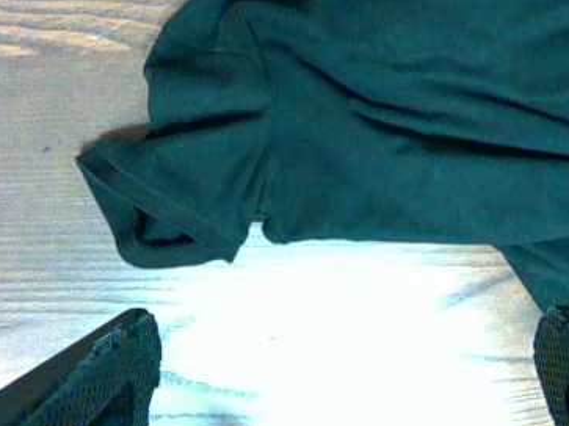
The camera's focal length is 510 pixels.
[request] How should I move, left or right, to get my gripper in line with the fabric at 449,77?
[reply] Right.
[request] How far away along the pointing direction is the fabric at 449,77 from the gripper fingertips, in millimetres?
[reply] 284 mm.
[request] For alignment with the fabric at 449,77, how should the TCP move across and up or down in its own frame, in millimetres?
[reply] Right 71 mm, then down 40 mm.
